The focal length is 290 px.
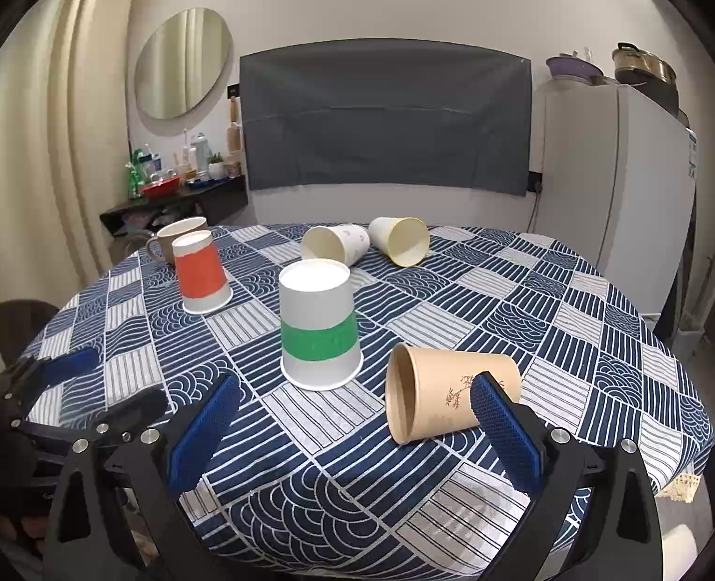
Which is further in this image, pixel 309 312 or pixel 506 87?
pixel 506 87

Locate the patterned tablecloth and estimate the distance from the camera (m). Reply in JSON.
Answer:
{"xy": [562, 321], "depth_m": 0.300}

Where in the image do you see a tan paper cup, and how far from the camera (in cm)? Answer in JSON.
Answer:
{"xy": [446, 391], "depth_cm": 15.7}

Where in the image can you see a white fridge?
(619, 190)

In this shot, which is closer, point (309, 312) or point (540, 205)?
point (309, 312)

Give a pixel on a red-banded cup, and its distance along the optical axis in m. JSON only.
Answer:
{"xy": [201, 276], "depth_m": 0.309}

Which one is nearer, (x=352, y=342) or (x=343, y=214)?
(x=352, y=342)

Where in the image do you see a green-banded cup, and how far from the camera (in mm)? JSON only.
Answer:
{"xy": [317, 325], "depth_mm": 203}

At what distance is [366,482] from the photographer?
0.16 meters

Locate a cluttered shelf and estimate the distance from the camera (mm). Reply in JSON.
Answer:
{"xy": [175, 190], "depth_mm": 920}

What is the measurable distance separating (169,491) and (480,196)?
1.20 metres

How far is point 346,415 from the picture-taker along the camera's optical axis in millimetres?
207

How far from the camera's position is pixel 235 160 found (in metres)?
1.03

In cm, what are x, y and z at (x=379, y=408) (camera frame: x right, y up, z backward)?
(1.8, -9.3, -21.2)

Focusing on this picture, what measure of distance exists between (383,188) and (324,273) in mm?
937

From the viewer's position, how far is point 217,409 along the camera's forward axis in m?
0.09

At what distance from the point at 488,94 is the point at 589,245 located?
0.66m

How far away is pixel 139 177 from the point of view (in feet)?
3.21

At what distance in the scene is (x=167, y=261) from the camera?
44.5 centimetres

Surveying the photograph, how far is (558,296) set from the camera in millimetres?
348

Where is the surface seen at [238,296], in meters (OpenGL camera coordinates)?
(-0.158, -0.008, -0.359)

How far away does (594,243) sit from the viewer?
0.65m

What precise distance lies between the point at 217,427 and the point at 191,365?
20.2 cm
